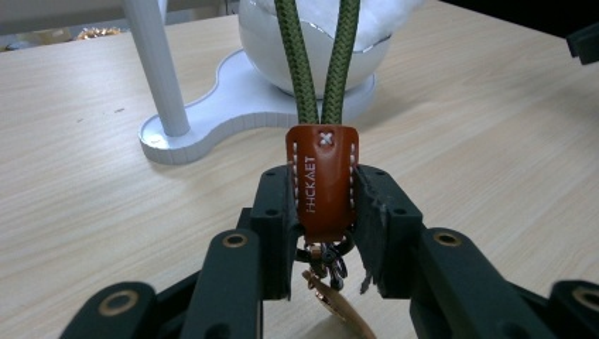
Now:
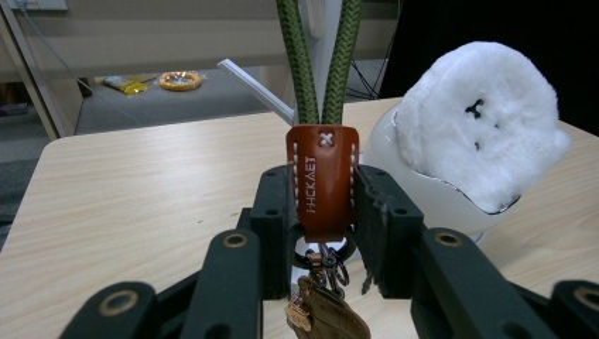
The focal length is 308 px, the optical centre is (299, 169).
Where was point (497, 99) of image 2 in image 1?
out of view
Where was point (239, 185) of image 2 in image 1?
[129, 86]
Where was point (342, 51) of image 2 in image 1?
moved
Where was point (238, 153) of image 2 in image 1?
[130, 61]
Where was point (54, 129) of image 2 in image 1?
out of view
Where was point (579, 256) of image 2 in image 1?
[459, 104]
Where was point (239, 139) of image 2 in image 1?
[132, 49]
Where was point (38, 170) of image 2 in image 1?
out of view
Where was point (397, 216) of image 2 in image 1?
on the gripper
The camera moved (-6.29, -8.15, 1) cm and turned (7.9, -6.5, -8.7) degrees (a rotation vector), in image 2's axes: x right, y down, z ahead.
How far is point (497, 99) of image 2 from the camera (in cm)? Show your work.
Same point in image 1: out of view, so can't triangulate
Estimated depth ~ 24.5 cm
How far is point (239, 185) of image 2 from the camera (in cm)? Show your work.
Same point in image 1: (129, 86)
Lens distortion: small
Without the rotation = (129, 86) rotated by (-7.9, 6.5, 8.7) degrees = (186, 113)
Disparity in y = 113 - 185 = -72 px
Pixels from centre = 113 - 169 = -56 px
Depth = (focal length * move down - pixels from centre * move ahead) / disparity = (308 * (-8.15) - (-56) * 1) / (-72) = (-2510.2 - (-56)) / (-72) = -2454.2 / (-72) = 34.1 cm
